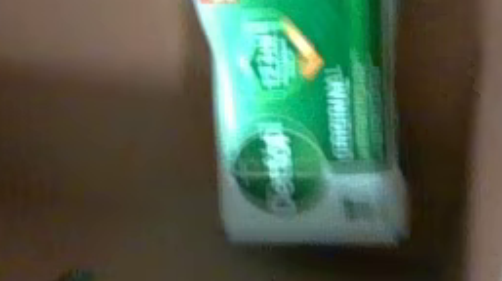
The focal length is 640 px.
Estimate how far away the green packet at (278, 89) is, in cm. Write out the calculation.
Real span ≈ 4.9 cm
Opposite edges: (214, 93), (392, 84)
Span in the image = sqrt((392 - 214)^2 + (93 - 84)^2) = 178 px
Distance from the camera = focal length * real span / span in the image = 640 * 4.9 / 178 = 17.6 cm
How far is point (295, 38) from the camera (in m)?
0.169
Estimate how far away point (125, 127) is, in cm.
21.7
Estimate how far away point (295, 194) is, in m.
0.186
